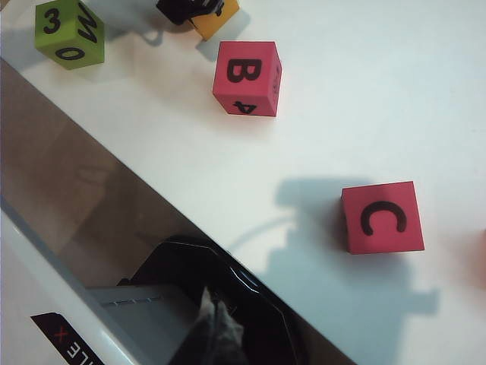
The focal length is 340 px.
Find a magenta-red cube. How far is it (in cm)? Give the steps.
Location: (248, 66)
Edge pixels: (245, 114), (249, 41)
Size in pixels = √((249 - 245)² + (114 - 41)²) = 73 px
Real size ≈ 6.7 cm
Distance from the camera = focal length × real size / size in pixels = 340 × 6.7 / 73 = 31.2 cm
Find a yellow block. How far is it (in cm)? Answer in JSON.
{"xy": [206, 24], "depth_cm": 35.7}
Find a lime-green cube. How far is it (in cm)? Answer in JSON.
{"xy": [70, 32], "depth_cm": 35.7}
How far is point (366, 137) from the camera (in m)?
0.320
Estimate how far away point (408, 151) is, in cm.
30.9
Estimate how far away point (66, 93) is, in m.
0.408
